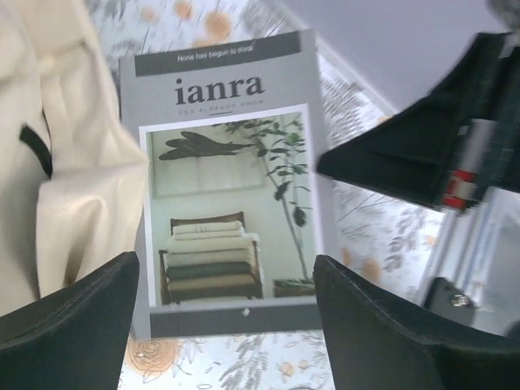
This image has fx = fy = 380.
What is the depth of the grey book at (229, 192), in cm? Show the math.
True size ≈ 22.0 cm
Endpoints: (222, 44), (237, 332)
Size in pixels = sqrt((237 - 222)^2 + (332 - 44)^2) = 288 px
Distance = focal length * true size / size in pixels = 380 * 22.0 / 288 = 29.0 cm
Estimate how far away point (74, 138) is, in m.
0.26
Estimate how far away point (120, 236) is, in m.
0.26
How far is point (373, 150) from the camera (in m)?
0.25
